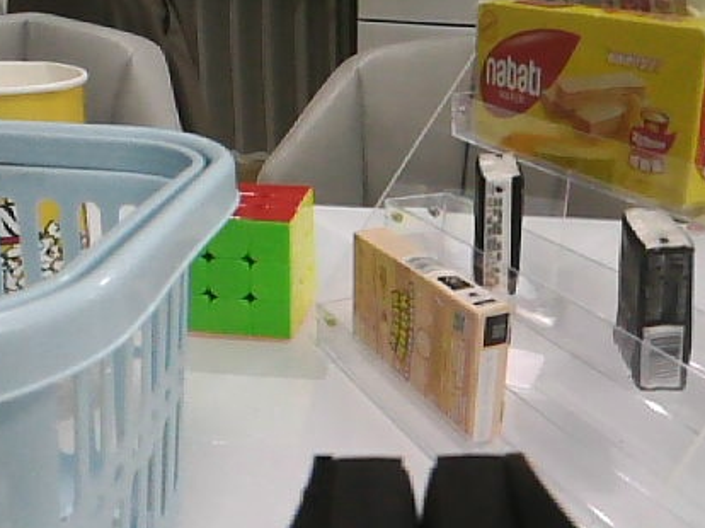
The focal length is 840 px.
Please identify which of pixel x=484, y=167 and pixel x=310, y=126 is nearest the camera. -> Pixel x=484, y=167
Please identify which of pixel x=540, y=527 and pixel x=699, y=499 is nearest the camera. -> Pixel x=540, y=527
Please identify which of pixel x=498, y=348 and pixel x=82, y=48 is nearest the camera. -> Pixel x=498, y=348
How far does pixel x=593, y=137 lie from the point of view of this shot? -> 0.476 m
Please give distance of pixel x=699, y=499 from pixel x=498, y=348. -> 0.134 m
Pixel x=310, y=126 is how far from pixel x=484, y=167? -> 0.568 m
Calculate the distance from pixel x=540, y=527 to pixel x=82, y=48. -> 1.102 m
